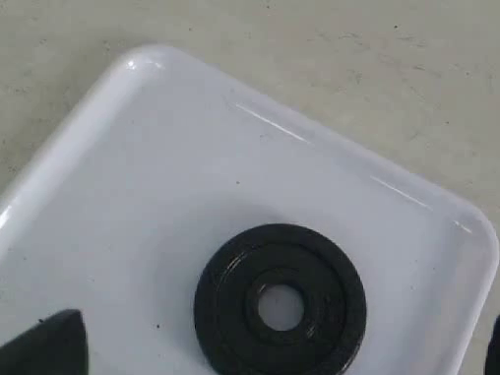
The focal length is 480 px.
hand-frame displacement to the round black metal plate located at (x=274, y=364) - Left by 1.0 centimeters, down by 8.8 centimeters, forward by 10.7 centimeters.
the white tray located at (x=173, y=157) along-axis offset from fingertips - 19.2 centimeters.
claw alignment to the white tray - Left by 7.4 centimeters, up by 0.1 centimeters.
